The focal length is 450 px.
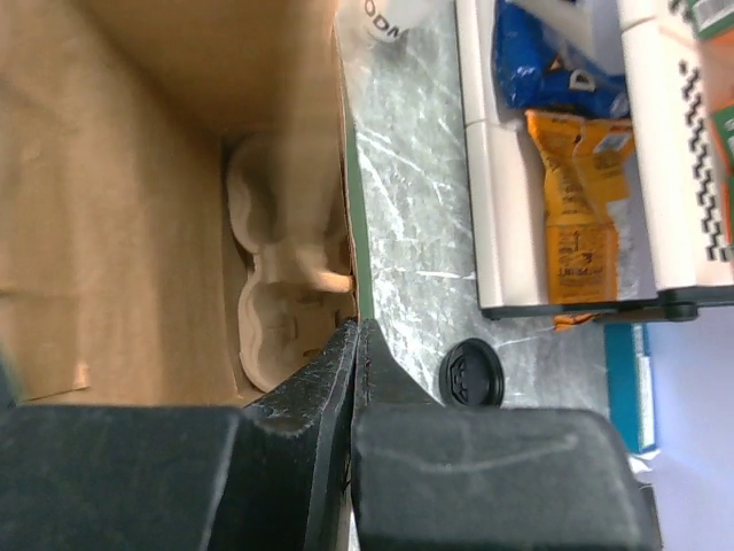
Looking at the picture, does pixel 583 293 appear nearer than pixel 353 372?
No

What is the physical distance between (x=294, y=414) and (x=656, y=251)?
0.380 metres

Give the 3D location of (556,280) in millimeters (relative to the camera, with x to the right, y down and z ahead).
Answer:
(226, 10, 561)

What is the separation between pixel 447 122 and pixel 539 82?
0.120m

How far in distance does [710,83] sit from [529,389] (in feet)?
1.251

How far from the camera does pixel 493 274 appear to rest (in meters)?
0.531

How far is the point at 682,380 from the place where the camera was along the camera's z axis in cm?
61.9

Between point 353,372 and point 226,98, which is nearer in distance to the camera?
point 353,372

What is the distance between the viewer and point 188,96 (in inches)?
11.41

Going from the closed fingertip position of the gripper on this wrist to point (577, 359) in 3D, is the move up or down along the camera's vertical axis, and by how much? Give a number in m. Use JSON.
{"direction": "down", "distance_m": 0.103}

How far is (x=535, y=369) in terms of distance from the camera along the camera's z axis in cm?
58.0

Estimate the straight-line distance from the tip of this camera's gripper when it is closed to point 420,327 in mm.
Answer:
353

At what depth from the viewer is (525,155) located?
0.589m

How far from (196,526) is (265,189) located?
1.118ft

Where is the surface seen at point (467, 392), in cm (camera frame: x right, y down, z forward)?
(10.3, 13.4, 50.6)

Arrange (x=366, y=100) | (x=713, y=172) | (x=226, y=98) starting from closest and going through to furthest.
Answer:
(x=226, y=98)
(x=713, y=172)
(x=366, y=100)

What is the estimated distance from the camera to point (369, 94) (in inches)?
19.88

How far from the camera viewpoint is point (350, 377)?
0.316ft

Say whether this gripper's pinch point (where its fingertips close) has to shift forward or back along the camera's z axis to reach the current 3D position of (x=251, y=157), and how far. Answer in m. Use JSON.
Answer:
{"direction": "forward", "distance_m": 0.196}

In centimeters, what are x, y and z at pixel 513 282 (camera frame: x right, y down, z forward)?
(16.6, 1.2, 54.4)

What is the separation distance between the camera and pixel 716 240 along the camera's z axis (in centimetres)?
39.2

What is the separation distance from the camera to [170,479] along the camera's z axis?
0.099 feet

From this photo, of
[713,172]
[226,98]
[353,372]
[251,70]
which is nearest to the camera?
[353,372]

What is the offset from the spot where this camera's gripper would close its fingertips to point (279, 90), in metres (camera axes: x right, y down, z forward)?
(-0.056, -0.135, 0.137)

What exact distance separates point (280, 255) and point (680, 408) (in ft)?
1.957

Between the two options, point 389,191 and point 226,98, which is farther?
point 389,191

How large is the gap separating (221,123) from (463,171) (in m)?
0.325
